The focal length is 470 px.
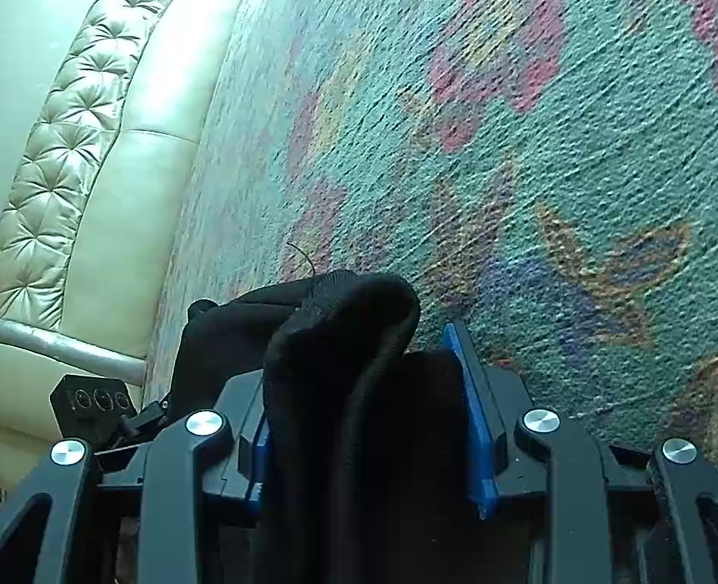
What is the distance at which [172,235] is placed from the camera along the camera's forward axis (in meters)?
1.108

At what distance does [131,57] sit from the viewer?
1.180m

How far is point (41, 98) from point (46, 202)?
1.547ft

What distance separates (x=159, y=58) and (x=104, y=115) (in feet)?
0.806

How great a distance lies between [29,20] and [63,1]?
0.506 ft

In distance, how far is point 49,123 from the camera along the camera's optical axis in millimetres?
1100

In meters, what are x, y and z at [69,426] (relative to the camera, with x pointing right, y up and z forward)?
(-0.237, -0.121, 0.319)

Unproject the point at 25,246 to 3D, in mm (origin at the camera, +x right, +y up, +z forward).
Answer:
(-896, 79, 1007)

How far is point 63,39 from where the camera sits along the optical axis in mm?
1236

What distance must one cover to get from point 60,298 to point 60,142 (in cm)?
46.9

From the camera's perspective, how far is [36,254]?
1.010 m

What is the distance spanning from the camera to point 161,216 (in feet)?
3.635

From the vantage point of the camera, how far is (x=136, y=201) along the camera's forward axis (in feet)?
3.603

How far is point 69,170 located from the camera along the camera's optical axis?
3.548ft

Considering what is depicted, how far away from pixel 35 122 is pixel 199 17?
24.68 inches

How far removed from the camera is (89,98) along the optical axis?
113.8 cm

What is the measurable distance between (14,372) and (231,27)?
1187 mm

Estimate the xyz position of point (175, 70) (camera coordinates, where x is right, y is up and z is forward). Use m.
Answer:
(-0.556, 0.632, 1.186)
